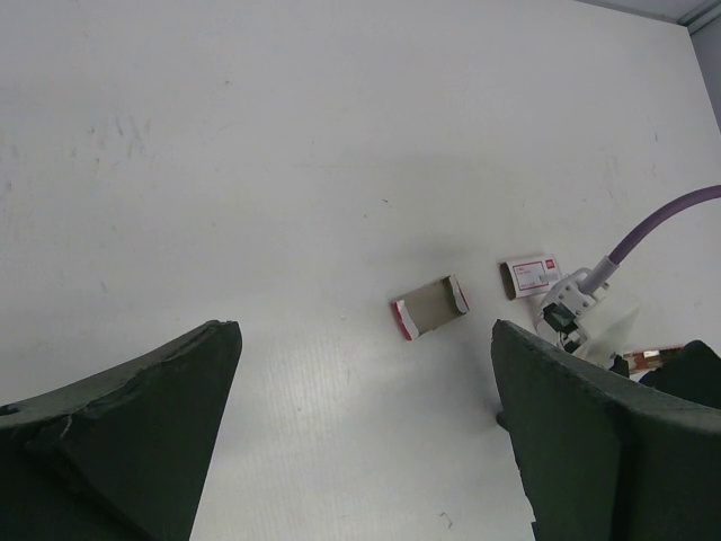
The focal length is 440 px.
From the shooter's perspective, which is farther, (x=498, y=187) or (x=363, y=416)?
(x=498, y=187)

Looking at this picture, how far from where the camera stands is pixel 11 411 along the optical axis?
2.82 inches

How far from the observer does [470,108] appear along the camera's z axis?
48.9 cm

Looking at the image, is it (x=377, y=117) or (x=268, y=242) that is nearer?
(x=268, y=242)

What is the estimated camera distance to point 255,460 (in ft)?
1.090

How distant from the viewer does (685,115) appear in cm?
65.4

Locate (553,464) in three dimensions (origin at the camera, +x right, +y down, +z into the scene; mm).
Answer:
(44, 43, 99)

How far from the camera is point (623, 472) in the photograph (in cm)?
7.2

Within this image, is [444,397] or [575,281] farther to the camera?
[444,397]

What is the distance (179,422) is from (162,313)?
0.246 metres

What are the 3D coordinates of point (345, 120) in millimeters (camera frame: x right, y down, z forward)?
(-15, -149, 424)

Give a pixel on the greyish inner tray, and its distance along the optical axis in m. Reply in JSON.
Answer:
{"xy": [432, 307], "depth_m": 0.416}

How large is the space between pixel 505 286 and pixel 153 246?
0.332m

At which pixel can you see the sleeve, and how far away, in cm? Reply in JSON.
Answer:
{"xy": [530, 274], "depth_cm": 45.7}

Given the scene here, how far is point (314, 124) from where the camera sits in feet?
1.346

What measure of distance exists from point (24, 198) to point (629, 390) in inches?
14.79

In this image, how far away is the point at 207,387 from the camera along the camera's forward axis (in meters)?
0.124

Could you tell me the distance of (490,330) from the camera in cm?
43.8

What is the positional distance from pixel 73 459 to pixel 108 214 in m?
0.306
